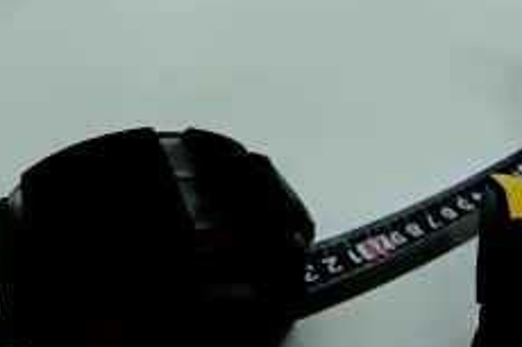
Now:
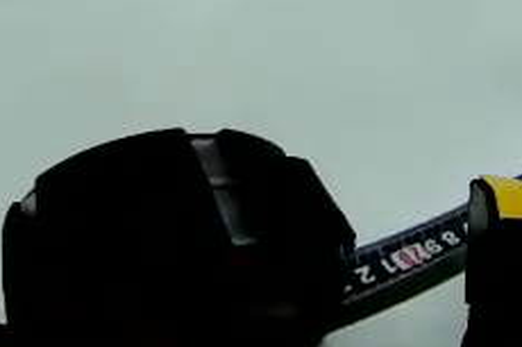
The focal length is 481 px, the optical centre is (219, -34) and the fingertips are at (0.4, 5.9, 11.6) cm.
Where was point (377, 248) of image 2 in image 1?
[343, 240]
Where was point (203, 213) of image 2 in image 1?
[171, 204]
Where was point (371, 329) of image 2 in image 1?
[339, 317]
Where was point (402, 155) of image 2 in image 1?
[371, 154]
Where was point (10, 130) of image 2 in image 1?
out of view
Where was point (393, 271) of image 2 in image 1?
[359, 261]
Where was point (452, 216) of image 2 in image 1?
[417, 209]
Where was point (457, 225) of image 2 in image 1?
[421, 218]
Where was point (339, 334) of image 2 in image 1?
[308, 321]
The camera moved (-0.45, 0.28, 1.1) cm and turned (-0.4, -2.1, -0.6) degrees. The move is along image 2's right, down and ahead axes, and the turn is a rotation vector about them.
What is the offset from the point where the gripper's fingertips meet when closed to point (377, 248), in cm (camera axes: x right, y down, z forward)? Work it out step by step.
Same point in image 1: (343, 240)
Lens distortion: too large to triangulate
Depth by eye ≈ 14.6 cm
Right of the camera ≈ 5.8 cm
Down from the camera ≈ 10.3 cm
Offset = (right, down, depth) − fingertips = (5.8, 10.3, 14.6) − (0.4, 5.9, 11.6) = (5.4, 4.4, 3.0) cm
Would the fingertips close on that exact spot? no
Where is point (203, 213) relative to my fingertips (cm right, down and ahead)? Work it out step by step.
Same point in image 1: (171, 204)
Lens distortion: too large to triangulate
Depth by eye ≈ 7.8 cm
Right of the camera ≈ -0.3 cm
Down from the camera ≈ 4.5 cm
Offset = (right, down, depth) − fingertips = (-0.3, 4.5, 7.8) − (0.4, 5.9, 11.6) = (-0.7, -1.4, -3.8) cm
Would the fingertips close on that exact spot? maybe
